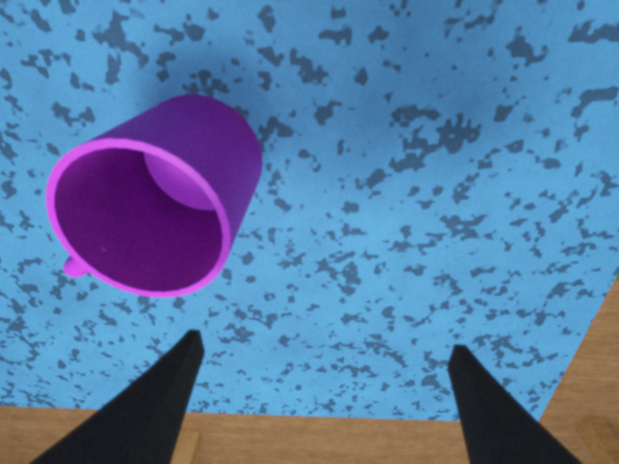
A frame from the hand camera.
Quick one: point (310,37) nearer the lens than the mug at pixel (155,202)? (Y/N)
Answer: Y
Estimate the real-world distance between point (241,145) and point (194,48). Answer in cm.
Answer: Approx. 5.6 cm
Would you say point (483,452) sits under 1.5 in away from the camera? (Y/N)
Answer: N
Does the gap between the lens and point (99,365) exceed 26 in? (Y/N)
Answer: N
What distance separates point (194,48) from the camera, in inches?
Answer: Approx. 7.1 in
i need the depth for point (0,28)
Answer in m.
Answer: Approx. 0.178 m
